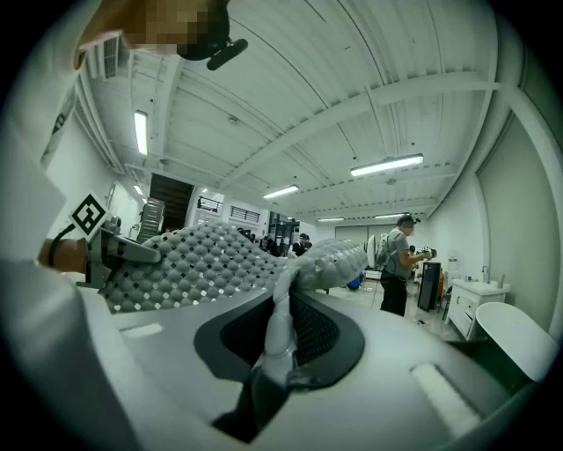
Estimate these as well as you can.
Input: Determine whether the spot at pixel column 383, row 197 or the spot at pixel column 185, row 234 is closer to the camera.
A) the spot at pixel column 383, row 197
B) the spot at pixel column 185, row 234
Output: B) the spot at pixel column 185, row 234
Input: Depth order question: does the spot at pixel column 284, row 167 come after the spot at pixel column 302, row 156 going away from the camera?
A) Yes
B) No
Output: A) Yes
Input: Q: distance between the spot at pixel column 302, row 156 and the spot at pixel column 284, row 167?
A) 51 centimetres
B) 32 centimetres
C) 137 centimetres
D) 84 centimetres
Output: A) 51 centimetres
